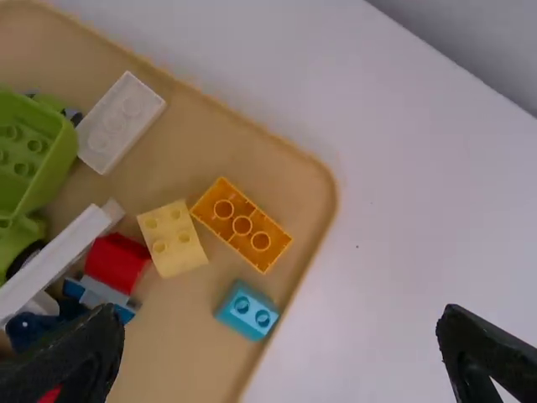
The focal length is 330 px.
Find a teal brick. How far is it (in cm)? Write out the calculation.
Position in the image: (248, 311)
Opposite edges: (225, 297), (272, 327)
Size in pixels = sqrt((272 - 225)**2 + (327 - 297)**2) = 56 px
Actual size ~ 3.7 cm
Distance = focal length * actual size / size in pixels = 330 * 3.7 / 56 = 21.8 cm
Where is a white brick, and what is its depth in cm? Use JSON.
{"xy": [120, 123], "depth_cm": 21.8}
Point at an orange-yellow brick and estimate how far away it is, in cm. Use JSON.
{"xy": [242, 226], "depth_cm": 22.0}
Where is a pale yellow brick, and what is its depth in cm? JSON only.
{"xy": [173, 238], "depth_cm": 21.3}
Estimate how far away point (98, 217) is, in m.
0.188
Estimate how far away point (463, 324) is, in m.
0.083
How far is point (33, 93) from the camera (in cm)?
21.9
